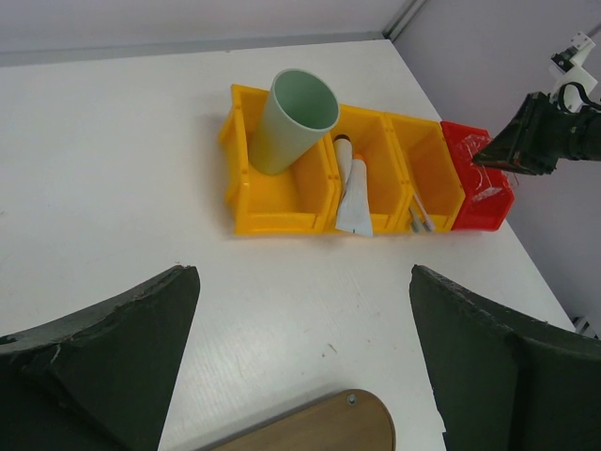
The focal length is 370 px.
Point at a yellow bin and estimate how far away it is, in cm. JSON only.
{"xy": [423, 145], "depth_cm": 63.6}
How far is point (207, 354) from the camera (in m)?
0.398
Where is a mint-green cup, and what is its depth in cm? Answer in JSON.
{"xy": [301, 110], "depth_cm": 47.8}
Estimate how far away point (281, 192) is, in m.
0.514
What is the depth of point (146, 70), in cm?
49.9
